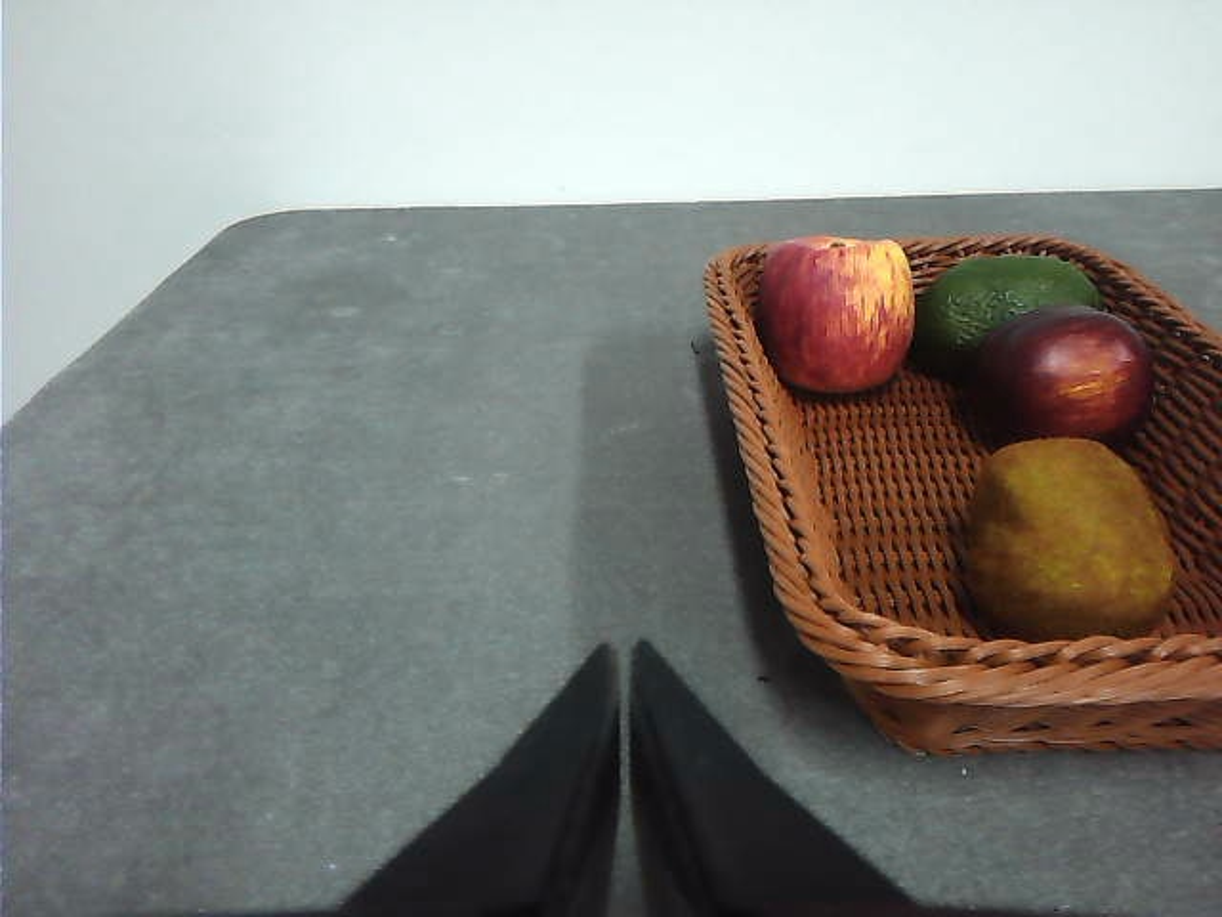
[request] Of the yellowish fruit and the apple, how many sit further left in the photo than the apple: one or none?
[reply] None.
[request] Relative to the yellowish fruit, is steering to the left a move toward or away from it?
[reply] Away from.
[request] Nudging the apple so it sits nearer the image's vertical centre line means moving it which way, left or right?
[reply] Left.
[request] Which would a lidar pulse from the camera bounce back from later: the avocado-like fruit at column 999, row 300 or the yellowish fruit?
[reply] The avocado-like fruit.
